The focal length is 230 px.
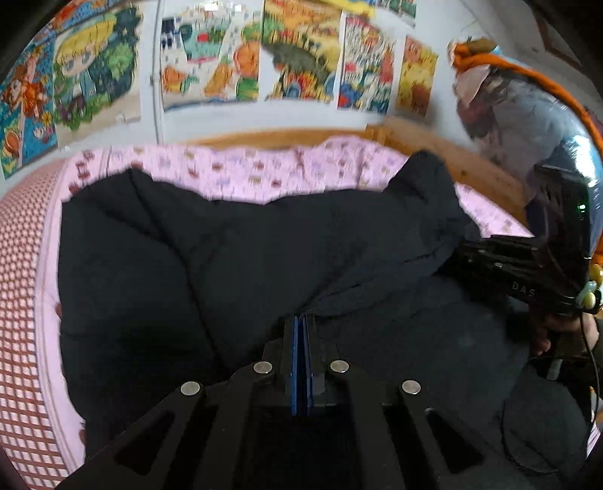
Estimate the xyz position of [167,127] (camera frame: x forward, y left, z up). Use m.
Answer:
(0.448, 0.328, 0.339)

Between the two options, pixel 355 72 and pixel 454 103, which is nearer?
pixel 355 72

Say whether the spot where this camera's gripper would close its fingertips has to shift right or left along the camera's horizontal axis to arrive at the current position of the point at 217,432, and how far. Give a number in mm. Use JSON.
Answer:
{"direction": "left", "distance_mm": 21}

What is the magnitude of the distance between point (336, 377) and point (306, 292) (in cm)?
6.4

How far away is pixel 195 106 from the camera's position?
451 mm

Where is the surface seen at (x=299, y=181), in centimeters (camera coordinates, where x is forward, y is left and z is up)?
(36.4, -0.3, 13.0)

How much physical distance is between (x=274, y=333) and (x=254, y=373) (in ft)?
0.148

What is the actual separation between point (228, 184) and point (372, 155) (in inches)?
12.78

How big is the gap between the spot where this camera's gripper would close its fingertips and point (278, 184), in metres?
0.269

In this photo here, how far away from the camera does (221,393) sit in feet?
0.224

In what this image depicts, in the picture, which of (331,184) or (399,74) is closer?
(331,184)

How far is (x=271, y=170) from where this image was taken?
36.4 cm

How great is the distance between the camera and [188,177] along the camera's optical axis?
0.288 meters

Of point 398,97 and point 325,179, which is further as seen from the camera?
point 398,97

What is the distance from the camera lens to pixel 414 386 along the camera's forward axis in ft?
0.213

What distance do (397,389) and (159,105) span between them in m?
0.653

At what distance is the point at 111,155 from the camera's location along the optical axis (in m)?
0.222

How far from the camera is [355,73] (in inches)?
22.47

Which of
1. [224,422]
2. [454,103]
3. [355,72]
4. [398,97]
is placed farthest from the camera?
[454,103]

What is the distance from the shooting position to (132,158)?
24.6 cm

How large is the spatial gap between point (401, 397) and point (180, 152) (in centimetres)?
39.6

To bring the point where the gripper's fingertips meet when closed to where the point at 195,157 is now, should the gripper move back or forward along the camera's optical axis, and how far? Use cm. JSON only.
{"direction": "forward", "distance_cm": 19.0}

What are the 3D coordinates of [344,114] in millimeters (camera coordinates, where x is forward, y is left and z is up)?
(666, -158, 499)

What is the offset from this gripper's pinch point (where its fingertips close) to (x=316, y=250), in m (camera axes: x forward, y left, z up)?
(0.014, -0.012, 0.042)

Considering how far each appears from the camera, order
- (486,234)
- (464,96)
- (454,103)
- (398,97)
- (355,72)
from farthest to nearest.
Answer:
(454,103) > (398,97) > (355,72) > (464,96) > (486,234)

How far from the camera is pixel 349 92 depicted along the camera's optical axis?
24.14 inches

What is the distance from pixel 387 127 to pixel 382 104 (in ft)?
0.359
